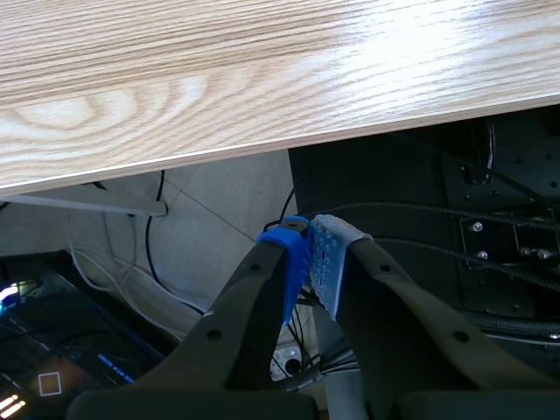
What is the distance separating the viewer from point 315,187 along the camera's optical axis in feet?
1.240

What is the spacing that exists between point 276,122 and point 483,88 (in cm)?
8.8

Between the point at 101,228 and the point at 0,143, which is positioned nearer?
the point at 0,143

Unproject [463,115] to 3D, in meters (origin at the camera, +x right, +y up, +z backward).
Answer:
(0.079, 0.044, -0.149)

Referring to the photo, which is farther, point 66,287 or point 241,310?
point 66,287

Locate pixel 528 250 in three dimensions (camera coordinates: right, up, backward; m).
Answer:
(0.240, -0.033, -0.332)

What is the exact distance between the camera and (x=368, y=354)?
0.090 meters

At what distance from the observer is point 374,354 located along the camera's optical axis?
0.087 metres

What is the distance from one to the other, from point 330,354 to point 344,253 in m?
0.309

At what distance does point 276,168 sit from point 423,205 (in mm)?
544

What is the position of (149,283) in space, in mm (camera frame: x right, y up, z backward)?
(-346, -173, -890)

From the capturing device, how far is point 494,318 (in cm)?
33.0

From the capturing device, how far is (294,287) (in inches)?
4.49

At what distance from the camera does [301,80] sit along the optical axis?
14.6 cm

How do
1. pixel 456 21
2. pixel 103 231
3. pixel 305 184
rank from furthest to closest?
1. pixel 103 231
2. pixel 305 184
3. pixel 456 21

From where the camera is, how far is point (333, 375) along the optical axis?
0.374m

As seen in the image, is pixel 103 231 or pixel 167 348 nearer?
pixel 167 348

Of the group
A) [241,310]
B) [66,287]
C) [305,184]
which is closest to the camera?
[241,310]

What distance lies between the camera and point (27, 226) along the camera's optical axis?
2.977 feet

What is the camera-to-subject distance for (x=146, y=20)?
15.0 cm

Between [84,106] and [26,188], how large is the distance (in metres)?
0.046

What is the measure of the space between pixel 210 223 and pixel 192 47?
2.474ft

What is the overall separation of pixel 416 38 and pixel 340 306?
0.117 m
